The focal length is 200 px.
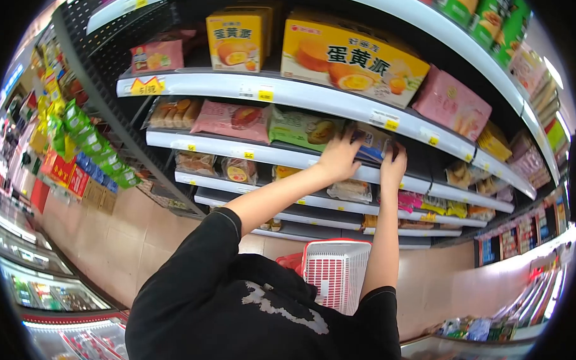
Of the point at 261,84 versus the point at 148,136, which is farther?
the point at 148,136

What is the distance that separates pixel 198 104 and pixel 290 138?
0.263 metres

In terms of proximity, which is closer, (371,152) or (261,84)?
(261,84)

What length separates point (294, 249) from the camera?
4.482 ft

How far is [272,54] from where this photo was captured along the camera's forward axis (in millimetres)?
319

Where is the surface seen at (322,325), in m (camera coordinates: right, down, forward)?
(0.057, 0.236, 0.247)

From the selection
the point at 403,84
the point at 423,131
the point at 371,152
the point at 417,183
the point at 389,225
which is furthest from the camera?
the point at 417,183

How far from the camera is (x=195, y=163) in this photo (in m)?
0.652

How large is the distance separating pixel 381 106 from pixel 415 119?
80 mm

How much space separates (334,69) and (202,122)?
1.083ft

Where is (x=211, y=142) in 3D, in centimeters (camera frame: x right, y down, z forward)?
(-19.7, -9.5, 46.6)

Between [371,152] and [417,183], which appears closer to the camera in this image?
[371,152]

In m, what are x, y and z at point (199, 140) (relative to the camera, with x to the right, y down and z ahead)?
(-0.230, -0.101, 0.464)

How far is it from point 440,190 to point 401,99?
0.390m

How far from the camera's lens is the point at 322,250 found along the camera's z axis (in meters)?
0.888

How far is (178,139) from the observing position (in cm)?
46.2

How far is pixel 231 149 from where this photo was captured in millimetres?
477

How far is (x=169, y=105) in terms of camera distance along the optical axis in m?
0.451

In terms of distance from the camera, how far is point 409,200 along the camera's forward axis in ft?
2.050

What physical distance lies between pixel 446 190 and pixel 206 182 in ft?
2.804

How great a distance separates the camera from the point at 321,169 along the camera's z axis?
34.9cm

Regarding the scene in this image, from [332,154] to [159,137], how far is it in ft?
1.529

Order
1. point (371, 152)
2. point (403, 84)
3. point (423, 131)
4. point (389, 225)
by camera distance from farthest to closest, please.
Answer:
point (371, 152), point (389, 225), point (423, 131), point (403, 84)
